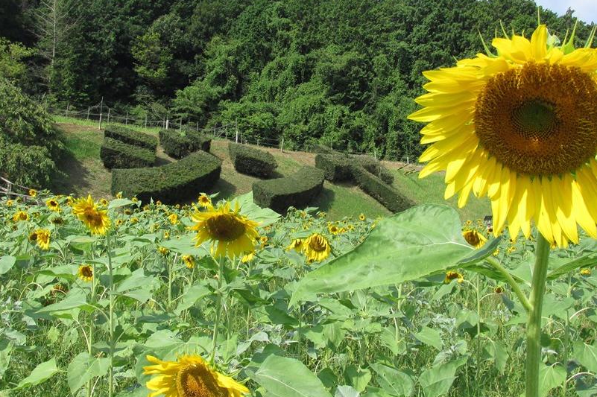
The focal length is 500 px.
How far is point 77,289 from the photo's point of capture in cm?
246

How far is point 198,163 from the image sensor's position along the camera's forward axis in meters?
18.6

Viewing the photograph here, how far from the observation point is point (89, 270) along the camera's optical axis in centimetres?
301

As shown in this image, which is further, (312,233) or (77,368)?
(312,233)

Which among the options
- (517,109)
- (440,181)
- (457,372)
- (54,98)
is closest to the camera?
(517,109)

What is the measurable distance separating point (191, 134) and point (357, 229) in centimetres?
1600

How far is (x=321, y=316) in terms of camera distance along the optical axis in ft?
9.00

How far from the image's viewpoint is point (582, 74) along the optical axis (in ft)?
2.90

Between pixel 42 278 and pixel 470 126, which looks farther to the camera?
pixel 42 278

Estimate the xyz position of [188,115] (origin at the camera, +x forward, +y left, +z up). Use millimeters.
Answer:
(46884, 10279, 7855)

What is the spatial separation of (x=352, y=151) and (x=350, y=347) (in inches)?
1570

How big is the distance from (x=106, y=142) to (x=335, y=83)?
30.5m

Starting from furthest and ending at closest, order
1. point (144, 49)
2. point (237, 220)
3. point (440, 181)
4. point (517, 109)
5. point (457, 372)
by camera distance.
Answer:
1. point (144, 49)
2. point (440, 181)
3. point (457, 372)
4. point (237, 220)
5. point (517, 109)

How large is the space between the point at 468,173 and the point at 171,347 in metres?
1.22

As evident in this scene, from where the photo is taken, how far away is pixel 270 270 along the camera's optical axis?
409 centimetres

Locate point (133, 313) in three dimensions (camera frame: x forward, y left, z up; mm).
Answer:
(2615, 849, -591)

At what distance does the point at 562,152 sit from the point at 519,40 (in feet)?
0.76

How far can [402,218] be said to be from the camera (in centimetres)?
80

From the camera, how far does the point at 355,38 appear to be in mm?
53940

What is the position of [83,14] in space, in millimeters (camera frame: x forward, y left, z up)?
(48623, 21064, 18021)

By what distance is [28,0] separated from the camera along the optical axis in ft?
165

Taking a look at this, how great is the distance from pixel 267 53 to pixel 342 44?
27.5ft
